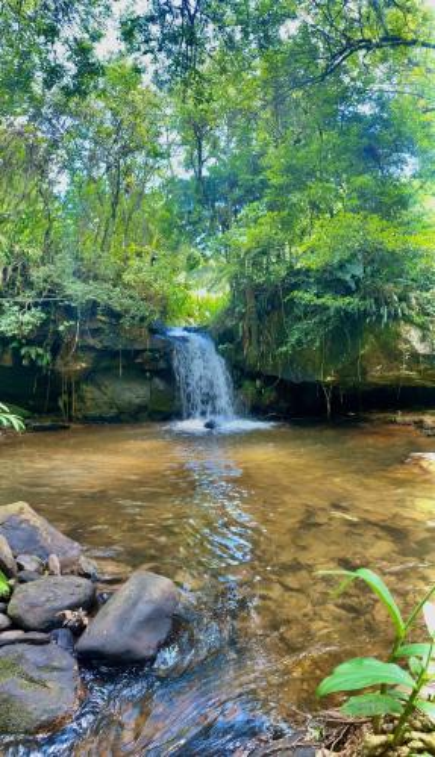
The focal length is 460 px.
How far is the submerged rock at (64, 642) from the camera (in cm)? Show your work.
Opposite edges: (66, 628), (66, 651)
Physical size ~ 12.4 cm
Size in pixels = 651 - 628 = 23 px
Depth = focal length * physical size / size in pixels = 460 * 12.4 / 23 = 248.0 cm
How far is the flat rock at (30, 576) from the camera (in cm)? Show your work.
Opposite edges: (17, 575), (43, 575)
Physical size ~ 16.0 cm
Size in pixels = 43 - 17 = 26 px
Depth = focal length * physical size / size in pixels = 460 * 16.0 / 26 = 283.1 cm
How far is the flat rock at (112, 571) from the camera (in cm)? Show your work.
Opposite edges: (91, 560), (132, 571)
Physical size ~ 29.9 cm
Size in pixels = sqrt((132 - 91)**2 + (571 - 560)**2) = 42 px
Depth = focal length * physical size / size in pixels = 460 * 29.9 / 42 = 327.5 cm
